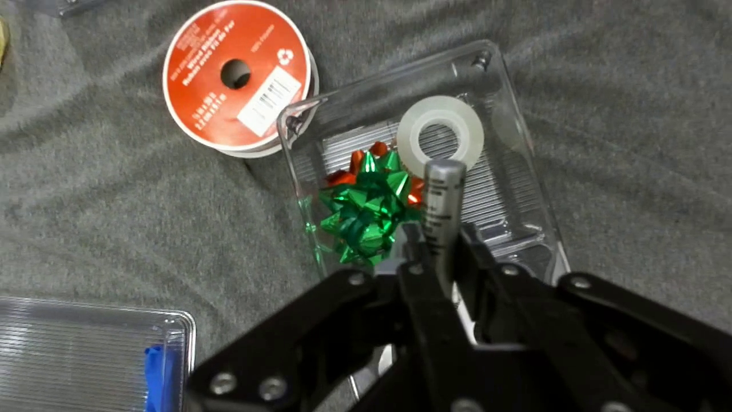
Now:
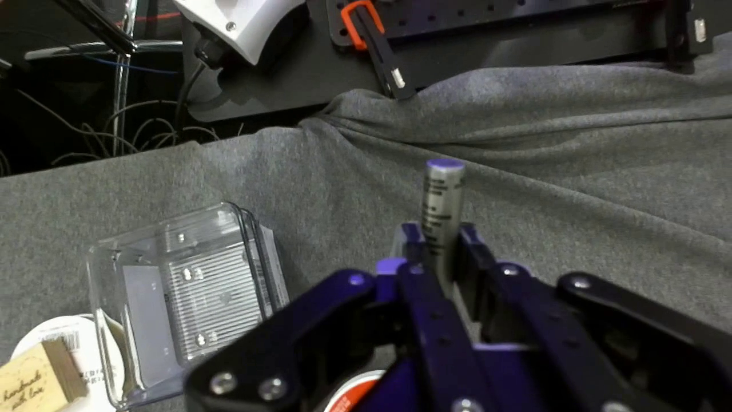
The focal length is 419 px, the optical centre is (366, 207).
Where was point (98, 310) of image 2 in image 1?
out of view
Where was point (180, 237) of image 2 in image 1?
out of view
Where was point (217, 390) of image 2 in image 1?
on the gripper
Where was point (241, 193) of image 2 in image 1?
out of view
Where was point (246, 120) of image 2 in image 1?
out of view
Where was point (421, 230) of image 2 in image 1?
on the gripper
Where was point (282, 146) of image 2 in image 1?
out of view
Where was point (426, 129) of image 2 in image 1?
out of view
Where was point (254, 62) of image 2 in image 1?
out of view
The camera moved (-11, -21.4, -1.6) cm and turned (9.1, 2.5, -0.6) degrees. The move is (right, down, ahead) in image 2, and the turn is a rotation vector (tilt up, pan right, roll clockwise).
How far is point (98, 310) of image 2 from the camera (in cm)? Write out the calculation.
Same point in image 1: out of view, so can't triangulate
Estimated depth ≈ 26.3 cm
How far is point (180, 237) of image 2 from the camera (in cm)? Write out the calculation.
Same point in image 1: out of view, so can't triangulate
Estimated depth ≈ 28.6 cm
